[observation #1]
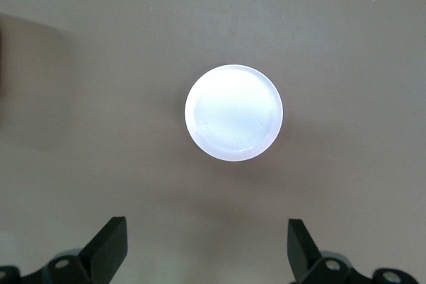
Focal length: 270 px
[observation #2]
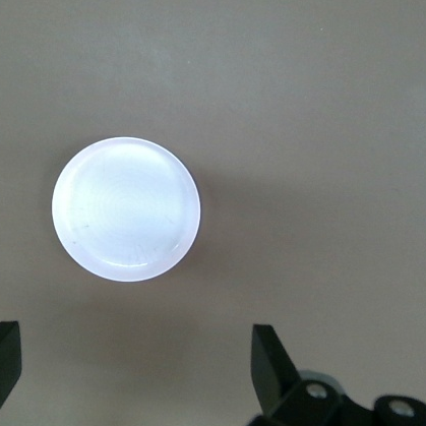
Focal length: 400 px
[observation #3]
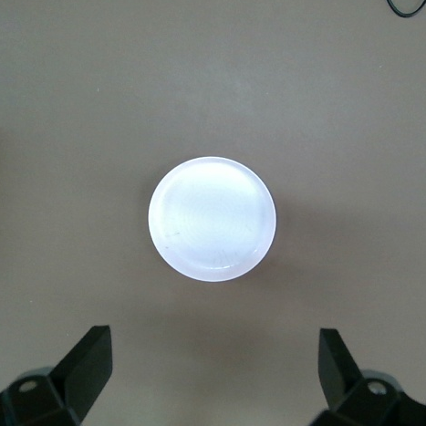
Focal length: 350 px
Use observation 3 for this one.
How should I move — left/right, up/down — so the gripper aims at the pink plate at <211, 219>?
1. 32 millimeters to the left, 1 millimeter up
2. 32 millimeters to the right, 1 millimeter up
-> 1
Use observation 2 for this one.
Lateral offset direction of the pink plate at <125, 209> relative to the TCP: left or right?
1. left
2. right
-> 1
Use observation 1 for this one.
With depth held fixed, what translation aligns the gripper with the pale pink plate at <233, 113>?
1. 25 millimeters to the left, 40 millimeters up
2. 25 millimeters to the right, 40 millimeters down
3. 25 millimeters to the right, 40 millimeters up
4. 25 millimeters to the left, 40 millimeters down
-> 3
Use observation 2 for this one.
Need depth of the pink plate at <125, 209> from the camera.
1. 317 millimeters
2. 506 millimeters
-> 2
